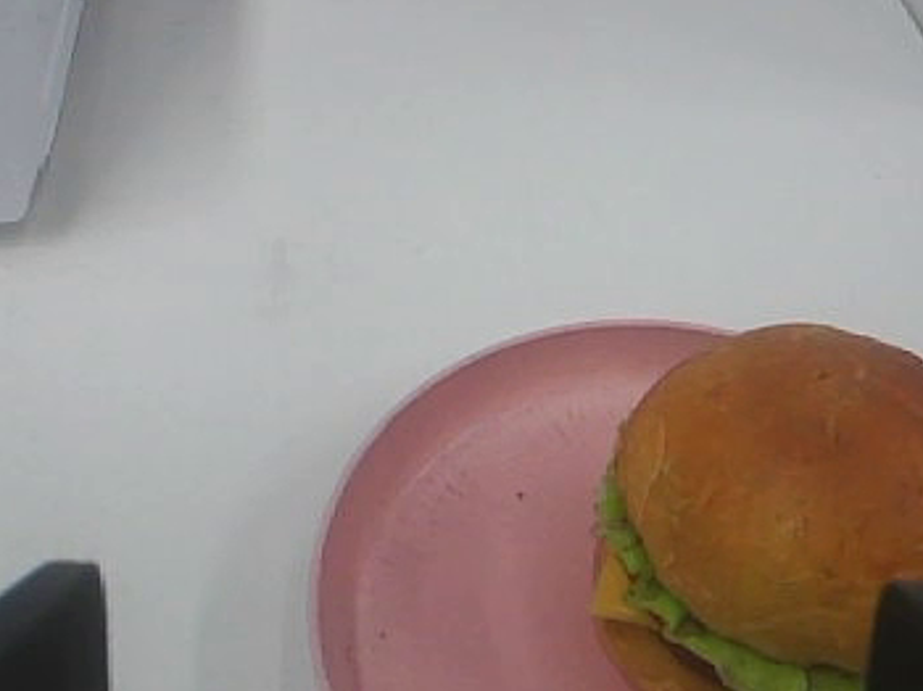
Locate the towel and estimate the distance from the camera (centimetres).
not in this picture

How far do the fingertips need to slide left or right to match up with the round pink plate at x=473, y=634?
0.4 centimetres to the left

